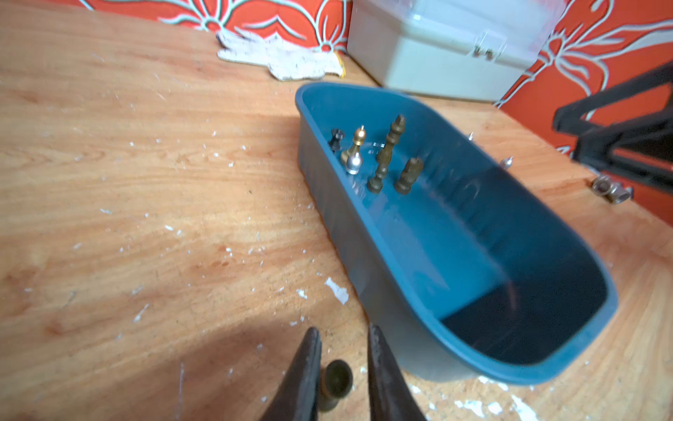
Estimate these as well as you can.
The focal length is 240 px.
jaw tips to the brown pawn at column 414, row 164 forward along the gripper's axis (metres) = 0.160
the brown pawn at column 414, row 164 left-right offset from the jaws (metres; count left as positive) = -0.073
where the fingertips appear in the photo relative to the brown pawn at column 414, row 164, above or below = below
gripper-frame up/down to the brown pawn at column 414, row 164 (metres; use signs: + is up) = 0.016
